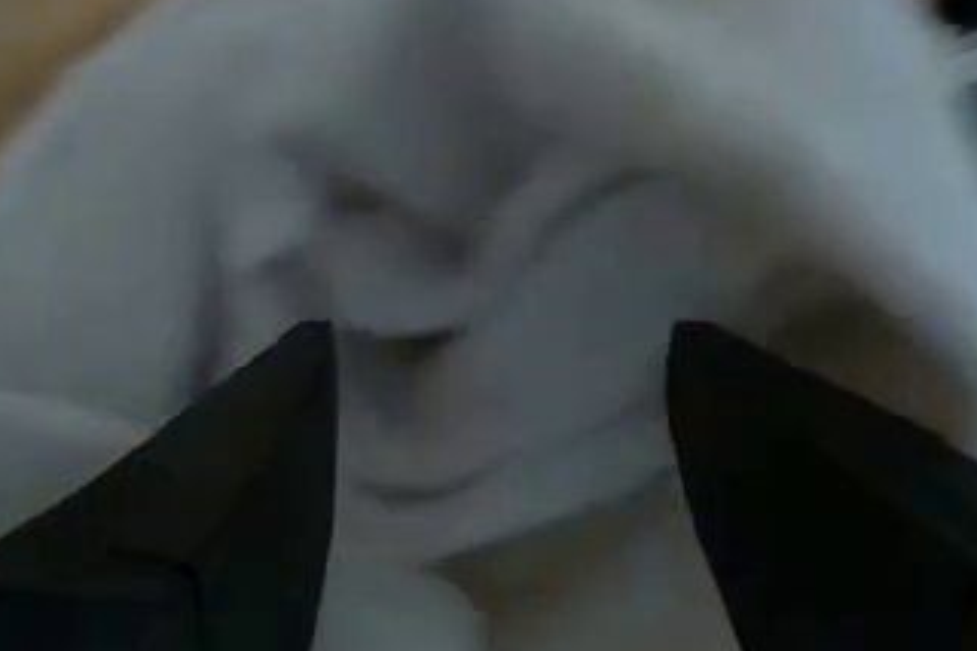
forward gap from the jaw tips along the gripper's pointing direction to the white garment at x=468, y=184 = 5cm
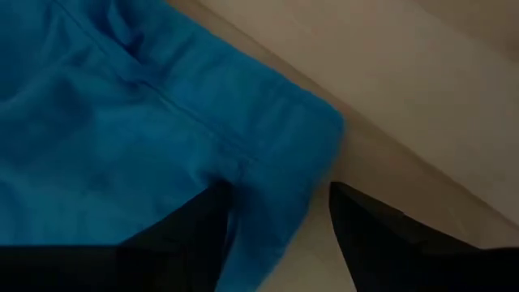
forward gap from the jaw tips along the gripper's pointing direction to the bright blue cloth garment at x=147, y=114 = 2cm
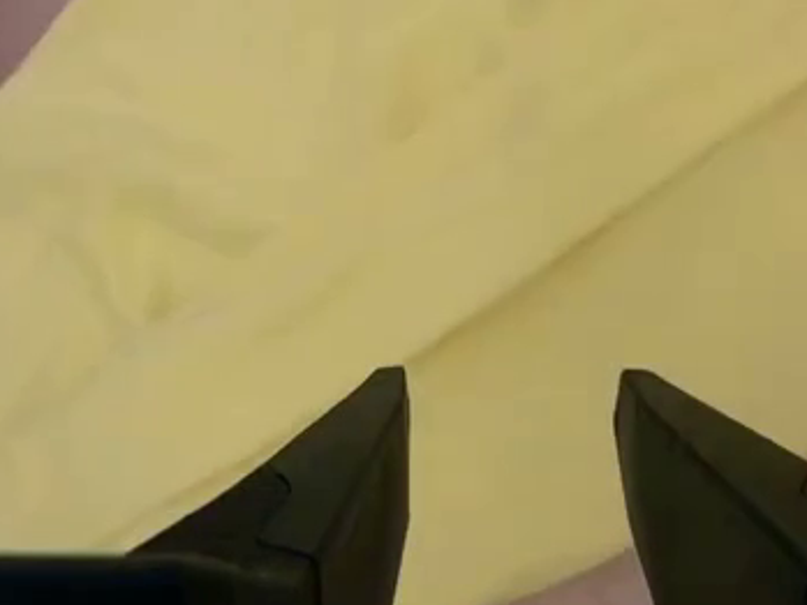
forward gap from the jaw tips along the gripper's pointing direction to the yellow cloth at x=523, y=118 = 10cm
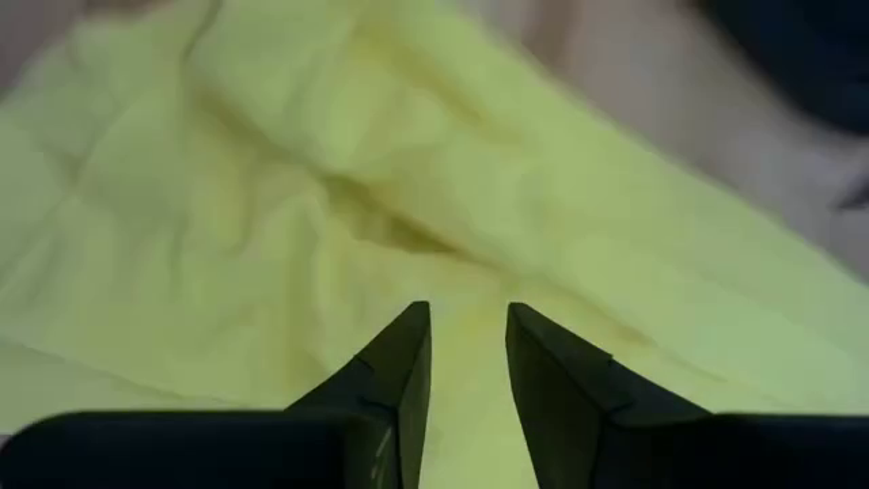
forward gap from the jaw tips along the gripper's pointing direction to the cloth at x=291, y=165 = 12cm
